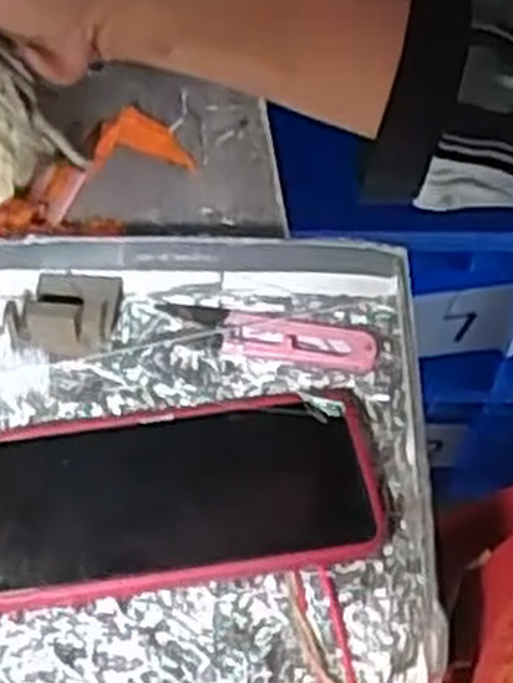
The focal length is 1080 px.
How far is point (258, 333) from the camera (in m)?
0.492
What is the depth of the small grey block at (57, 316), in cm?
48.7
